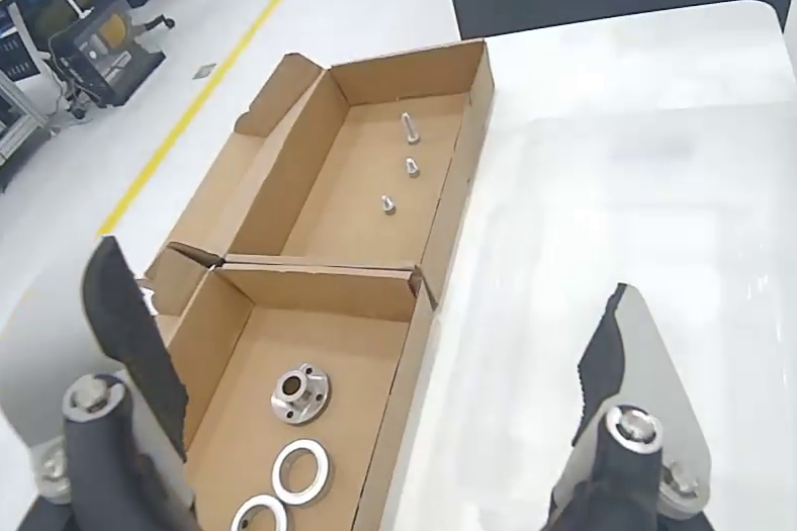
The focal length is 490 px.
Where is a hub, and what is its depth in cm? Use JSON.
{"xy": [302, 393], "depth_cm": 41.4}
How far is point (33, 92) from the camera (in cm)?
309.2
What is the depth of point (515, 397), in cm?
36.8
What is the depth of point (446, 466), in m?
0.356
